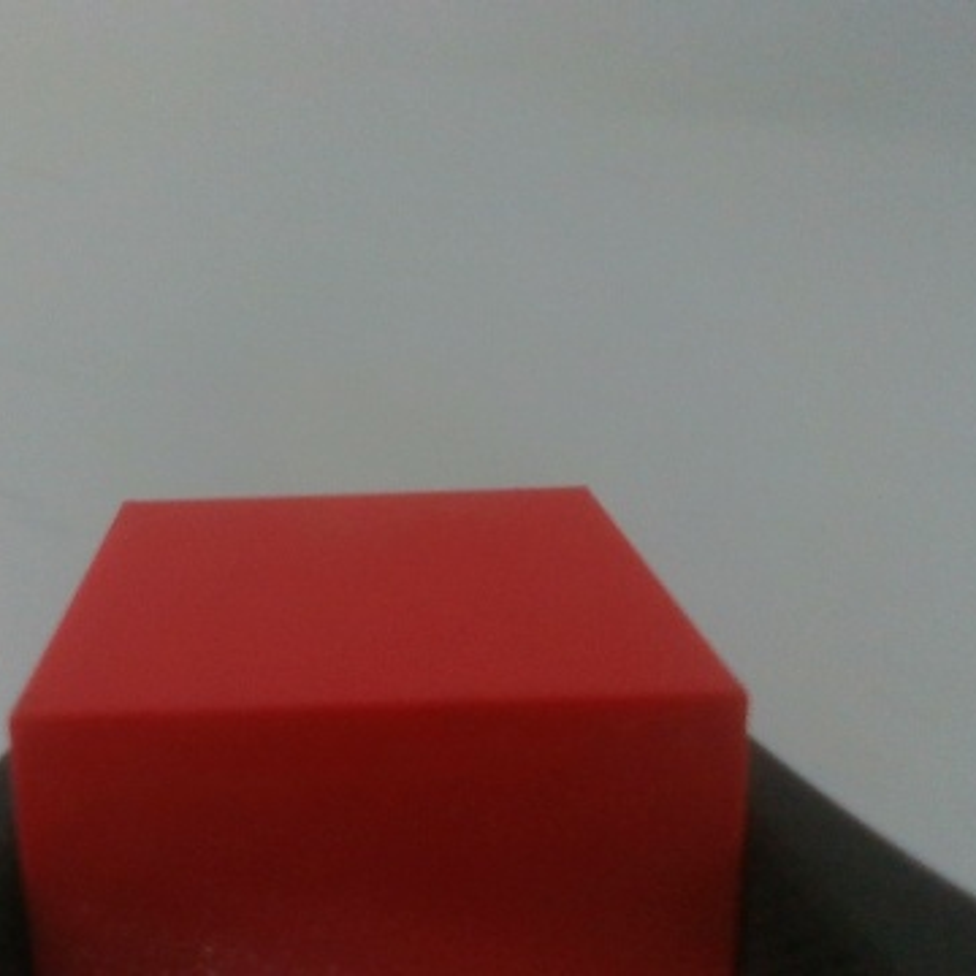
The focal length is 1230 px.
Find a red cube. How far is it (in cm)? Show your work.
Location: (383, 708)
Edge pixels: (12, 731), (744, 731)
Span in the image = 744 - 12 = 732 px
Actual span ≈ 5.5 cm
Depth = focal length · actual span / span in the image = 1230 · 5.5 / 732 = 9.2 cm
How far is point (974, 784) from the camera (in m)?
0.249
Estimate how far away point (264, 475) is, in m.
0.239
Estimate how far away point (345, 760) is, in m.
0.091
